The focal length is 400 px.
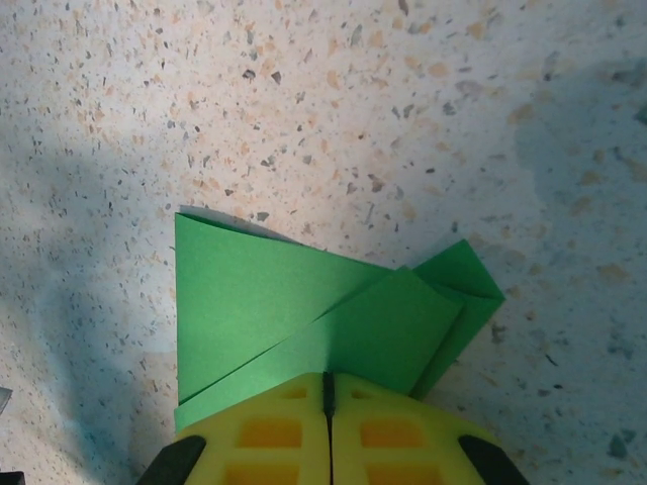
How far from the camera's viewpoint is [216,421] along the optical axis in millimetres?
67

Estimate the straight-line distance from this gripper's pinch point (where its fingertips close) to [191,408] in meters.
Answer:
0.057

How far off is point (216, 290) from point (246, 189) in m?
0.029

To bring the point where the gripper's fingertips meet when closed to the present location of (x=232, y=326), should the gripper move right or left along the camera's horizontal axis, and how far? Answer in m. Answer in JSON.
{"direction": "left", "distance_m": 0.026}

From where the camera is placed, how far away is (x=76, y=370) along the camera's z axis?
0.170m

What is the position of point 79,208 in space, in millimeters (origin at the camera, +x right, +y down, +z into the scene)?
(-87, -13, 139)

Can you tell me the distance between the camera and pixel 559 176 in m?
0.061

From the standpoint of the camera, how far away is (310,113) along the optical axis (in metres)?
0.082

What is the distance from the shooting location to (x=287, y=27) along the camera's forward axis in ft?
0.265

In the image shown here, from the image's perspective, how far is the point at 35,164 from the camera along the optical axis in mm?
149

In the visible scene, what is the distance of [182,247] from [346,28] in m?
0.070

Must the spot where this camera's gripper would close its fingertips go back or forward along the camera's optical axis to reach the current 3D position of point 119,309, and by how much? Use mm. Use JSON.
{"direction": "forward", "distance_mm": 47}

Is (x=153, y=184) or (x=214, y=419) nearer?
(x=214, y=419)

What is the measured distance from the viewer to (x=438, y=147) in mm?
70

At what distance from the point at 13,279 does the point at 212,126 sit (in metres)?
0.155

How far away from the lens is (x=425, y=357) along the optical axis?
0.255 feet

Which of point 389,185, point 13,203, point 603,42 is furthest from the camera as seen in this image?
point 13,203

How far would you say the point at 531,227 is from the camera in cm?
6.5

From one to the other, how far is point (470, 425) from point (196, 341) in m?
0.080

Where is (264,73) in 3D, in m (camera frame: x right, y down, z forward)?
(-0.013, -0.038, 0.086)

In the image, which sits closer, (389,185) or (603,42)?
(603,42)

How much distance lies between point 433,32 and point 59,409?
8.81 inches

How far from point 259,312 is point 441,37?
7.1cm

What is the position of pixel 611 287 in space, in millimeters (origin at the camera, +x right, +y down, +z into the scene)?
(44, 6, 61)

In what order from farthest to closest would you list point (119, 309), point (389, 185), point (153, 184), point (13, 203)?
point (13, 203), point (119, 309), point (153, 184), point (389, 185)

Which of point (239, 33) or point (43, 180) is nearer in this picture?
point (239, 33)

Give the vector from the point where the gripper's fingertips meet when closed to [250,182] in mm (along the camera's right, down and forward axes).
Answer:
(-19, -50, 2)
